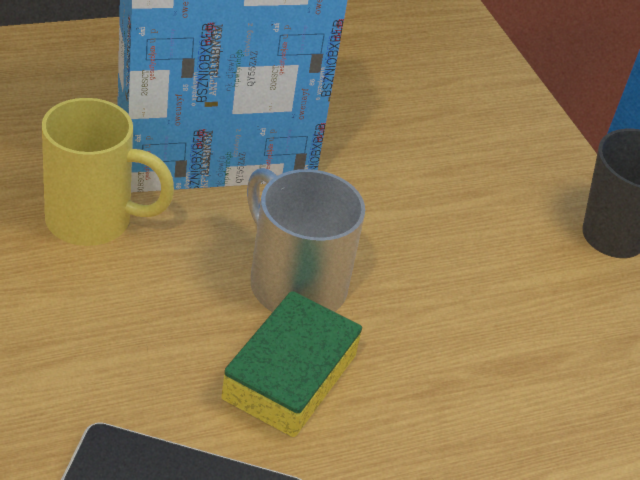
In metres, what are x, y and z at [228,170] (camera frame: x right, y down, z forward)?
(-0.077, -0.059, 1.004)

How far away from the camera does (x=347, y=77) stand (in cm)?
115.4

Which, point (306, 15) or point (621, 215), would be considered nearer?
point (306, 15)

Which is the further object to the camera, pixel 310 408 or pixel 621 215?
pixel 621 215

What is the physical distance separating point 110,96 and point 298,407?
1.327ft

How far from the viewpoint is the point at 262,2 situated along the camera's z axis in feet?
2.93

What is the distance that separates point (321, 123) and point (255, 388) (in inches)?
10.46

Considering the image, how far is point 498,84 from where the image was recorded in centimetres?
118.0

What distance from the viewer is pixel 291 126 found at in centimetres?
98.7

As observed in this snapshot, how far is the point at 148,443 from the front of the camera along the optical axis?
0.81 metres

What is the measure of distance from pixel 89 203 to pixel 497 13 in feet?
6.83

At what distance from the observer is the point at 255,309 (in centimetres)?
92.0

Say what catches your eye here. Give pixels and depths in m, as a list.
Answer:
- mug [297, 254]: 0.870 m

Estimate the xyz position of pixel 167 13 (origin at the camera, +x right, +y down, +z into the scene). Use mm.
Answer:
(-113, -167, 880)

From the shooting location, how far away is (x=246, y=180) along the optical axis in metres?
1.02

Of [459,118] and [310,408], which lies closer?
[310,408]

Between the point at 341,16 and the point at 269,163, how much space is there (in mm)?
152

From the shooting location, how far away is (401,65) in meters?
1.18
